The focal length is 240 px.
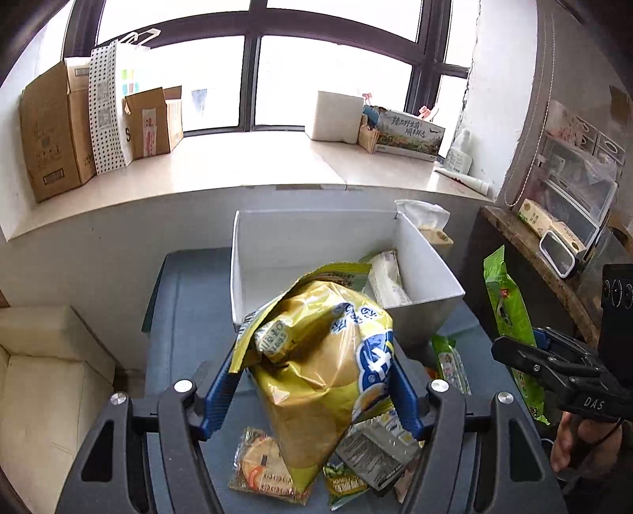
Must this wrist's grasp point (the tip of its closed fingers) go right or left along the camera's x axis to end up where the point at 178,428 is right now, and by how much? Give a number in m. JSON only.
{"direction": "left", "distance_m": 0.039}

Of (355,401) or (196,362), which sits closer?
(355,401)

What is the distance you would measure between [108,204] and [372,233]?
0.514m

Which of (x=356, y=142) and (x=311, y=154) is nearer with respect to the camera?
(x=311, y=154)

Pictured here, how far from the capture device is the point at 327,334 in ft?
0.298

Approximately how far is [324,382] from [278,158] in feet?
1.873

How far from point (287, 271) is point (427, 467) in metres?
0.403

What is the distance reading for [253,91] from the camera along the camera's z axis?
685mm

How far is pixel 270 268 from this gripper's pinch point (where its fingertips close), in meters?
0.314

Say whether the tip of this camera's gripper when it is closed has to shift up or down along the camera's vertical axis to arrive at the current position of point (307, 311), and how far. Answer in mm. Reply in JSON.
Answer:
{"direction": "up", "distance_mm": 20}

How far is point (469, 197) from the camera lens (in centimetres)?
56.6

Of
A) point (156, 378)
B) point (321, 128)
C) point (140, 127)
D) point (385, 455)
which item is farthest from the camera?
point (321, 128)

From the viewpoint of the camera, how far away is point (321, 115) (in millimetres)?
659

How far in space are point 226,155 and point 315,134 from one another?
324 mm

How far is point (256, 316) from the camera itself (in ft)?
0.336

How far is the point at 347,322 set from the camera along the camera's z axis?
9.2 centimetres

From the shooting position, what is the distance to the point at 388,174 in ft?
1.809

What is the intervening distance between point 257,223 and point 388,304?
23.7 cm

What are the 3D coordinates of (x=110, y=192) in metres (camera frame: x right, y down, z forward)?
(-0.439, -0.178, 0.370)

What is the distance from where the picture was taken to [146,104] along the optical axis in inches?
16.74

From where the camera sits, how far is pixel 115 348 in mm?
597

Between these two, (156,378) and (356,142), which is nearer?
(156,378)

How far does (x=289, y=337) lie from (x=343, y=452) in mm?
180

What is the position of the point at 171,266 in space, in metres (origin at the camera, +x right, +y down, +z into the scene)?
(-0.275, -0.015, 0.420)

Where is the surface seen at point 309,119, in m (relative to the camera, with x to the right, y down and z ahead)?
(-0.011, -0.531, 0.716)

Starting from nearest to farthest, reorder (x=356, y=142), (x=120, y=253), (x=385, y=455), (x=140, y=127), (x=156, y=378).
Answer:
(x=385, y=455) < (x=156, y=378) < (x=120, y=253) < (x=140, y=127) < (x=356, y=142)

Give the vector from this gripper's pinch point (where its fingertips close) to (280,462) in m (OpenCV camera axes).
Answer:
(-0.034, 0.166, 0.070)
